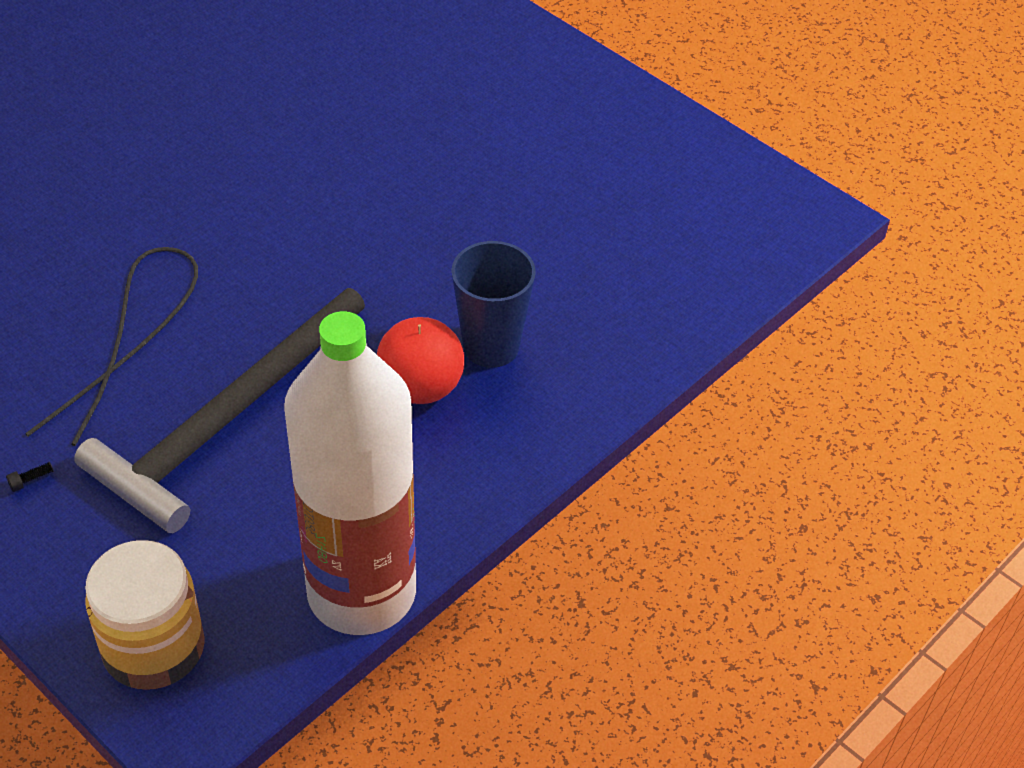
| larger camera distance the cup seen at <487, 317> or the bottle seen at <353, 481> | the cup |
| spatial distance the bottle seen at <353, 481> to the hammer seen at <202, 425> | 0.30 metres |
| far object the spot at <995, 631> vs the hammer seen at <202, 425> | the hammer seen at <202, 425> |
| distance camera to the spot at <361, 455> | 1.10 metres |
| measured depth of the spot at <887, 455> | 2.24 metres |
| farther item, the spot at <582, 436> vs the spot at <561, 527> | the spot at <561, 527> |
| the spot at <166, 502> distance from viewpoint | 1.32 metres |
